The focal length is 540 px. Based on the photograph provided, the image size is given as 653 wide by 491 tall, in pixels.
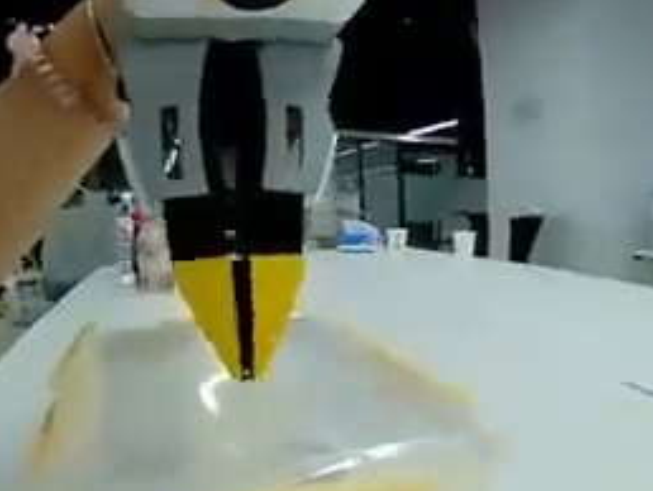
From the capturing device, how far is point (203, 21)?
17.0 cm

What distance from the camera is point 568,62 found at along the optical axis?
9.746 ft

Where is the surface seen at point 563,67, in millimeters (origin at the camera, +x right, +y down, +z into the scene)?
(1473, -1185, 3011)

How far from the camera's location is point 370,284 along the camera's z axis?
1.06 m

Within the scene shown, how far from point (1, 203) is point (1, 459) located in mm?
165

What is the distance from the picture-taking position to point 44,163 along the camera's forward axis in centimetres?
25.4

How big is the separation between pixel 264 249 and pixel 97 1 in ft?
0.48

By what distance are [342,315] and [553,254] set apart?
8.603 feet

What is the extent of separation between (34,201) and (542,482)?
0.32 meters

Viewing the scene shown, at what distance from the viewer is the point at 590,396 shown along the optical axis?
38.3 cm

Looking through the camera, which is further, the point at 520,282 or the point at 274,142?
the point at 520,282

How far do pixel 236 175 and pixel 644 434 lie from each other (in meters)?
0.31

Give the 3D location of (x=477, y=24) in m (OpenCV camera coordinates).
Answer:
(1.193, -1.821, 3.913)

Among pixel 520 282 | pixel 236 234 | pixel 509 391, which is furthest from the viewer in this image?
pixel 520 282

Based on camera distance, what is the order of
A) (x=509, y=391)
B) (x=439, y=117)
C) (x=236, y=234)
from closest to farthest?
1. (x=236, y=234)
2. (x=509, y=391)
3. (x=439, y=117)

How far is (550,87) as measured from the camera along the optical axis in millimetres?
3135

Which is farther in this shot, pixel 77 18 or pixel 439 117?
pixel 439 117

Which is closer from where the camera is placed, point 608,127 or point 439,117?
point 608,127

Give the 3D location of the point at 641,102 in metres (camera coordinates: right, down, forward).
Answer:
(1.988, -1.007, 2.906)

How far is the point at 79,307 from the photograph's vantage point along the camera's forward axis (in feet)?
2.94

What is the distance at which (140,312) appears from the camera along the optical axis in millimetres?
811

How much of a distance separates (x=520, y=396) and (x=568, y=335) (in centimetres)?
25.3

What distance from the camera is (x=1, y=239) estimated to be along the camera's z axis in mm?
271
